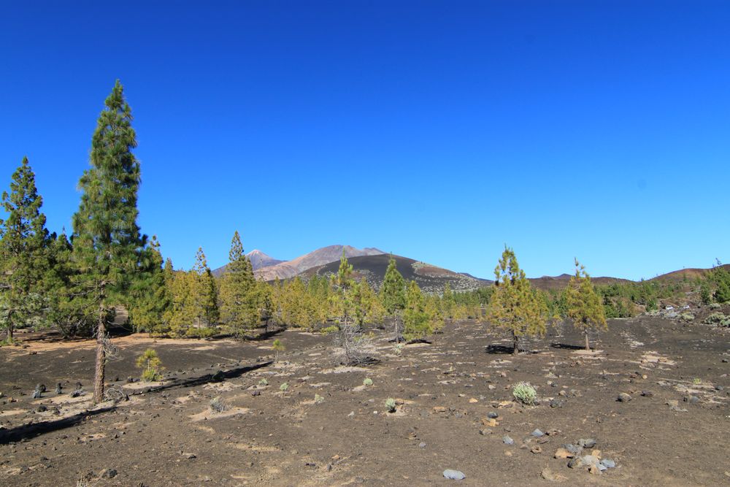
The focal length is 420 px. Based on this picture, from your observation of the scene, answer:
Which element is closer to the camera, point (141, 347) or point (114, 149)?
point (114, 149)

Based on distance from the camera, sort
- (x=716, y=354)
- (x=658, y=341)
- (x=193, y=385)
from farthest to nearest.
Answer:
(x=658, y=341) > (x=716, y=354) > (x=193, y=385)

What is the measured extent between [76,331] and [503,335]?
154ft

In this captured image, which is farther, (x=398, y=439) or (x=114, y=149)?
(x=114, y=149)

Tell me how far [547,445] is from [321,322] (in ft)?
202

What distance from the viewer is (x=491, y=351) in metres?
34.8

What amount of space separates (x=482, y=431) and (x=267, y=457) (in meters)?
6.34

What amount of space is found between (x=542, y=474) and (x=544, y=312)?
5406 cm

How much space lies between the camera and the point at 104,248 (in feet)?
62.5

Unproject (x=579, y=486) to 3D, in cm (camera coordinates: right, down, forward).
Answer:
(441, 501, 866)

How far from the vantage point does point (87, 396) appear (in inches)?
810

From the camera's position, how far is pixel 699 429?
39.8 ft

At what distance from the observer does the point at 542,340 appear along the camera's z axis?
4366 cm

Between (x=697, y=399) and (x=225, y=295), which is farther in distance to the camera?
(x=225, y=295)

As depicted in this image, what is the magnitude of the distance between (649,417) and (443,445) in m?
7.13

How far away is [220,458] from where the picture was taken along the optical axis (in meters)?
11.1

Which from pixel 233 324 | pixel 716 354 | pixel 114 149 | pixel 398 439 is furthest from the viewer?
pixel 233 324

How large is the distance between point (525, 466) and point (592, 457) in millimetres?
1648

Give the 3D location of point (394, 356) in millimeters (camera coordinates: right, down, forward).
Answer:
(2434, 9315, 34625)

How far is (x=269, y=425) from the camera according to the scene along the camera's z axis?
14.5m

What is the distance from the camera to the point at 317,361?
3269 centimetres

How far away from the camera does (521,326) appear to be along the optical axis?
3067 centimetres

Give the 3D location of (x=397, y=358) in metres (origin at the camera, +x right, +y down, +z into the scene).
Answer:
(2.55, 9.05, 33.00)
